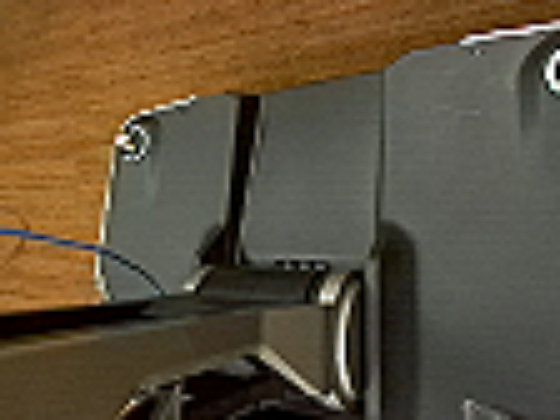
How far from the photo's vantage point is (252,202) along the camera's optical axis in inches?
23.15

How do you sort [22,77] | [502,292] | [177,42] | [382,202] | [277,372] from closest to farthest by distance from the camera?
1. [277,372]
2. [502,292]
3. [382,202]
4. [177,42]
5. [22,77]

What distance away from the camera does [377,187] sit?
506 millimetres

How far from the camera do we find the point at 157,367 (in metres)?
0.22

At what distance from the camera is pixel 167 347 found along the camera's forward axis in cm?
22.8

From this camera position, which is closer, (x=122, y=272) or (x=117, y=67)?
(x=122, y=272)

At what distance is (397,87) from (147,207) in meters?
0.36

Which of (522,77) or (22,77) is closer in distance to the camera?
(522,77)

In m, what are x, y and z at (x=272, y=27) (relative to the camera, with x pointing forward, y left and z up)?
(0.809, 0.014, 0.326)

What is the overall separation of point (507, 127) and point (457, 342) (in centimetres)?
20.3

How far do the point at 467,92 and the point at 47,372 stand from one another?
435 millimetres

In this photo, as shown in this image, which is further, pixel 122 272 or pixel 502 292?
pixel 122 272

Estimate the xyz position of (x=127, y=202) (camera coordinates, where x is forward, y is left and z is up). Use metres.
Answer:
(0.653, 0.224, 0.011)

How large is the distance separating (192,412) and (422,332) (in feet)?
0.74

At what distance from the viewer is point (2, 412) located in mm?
158

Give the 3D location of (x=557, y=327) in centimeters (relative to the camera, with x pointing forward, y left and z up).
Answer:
(38.7, -22.9, -9.8)

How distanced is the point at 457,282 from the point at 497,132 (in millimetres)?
146

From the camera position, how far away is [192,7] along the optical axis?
901 mm

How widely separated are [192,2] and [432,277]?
2.441 ft

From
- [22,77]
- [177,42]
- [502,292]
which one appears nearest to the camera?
[502,292]

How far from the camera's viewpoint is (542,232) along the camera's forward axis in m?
0.41

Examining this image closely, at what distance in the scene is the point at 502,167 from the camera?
16.86 inches

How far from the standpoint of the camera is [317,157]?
56.3 centimetres
